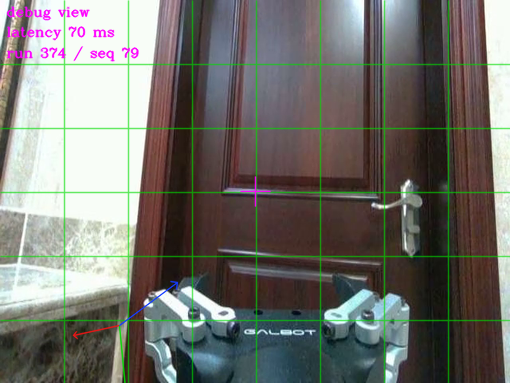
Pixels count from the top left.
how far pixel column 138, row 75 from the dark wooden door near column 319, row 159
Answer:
Just about 21.5in.
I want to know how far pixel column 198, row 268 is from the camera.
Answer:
Roughly 29.8in from the viewpoint.
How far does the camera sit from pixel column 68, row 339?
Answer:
The depth is 21.1in.
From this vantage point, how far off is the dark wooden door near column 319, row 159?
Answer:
28.4in from the camera.
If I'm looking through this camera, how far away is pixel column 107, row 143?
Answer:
Roughly 29.1in.
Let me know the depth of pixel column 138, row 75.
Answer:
Roughly 29.6in.
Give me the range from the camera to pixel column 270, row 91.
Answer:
It's roughly 30.6in from the lens.
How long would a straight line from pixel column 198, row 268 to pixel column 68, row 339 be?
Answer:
Approximately 12.4in.
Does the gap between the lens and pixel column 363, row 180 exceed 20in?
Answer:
yes
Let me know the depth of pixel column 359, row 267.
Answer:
26.1in.
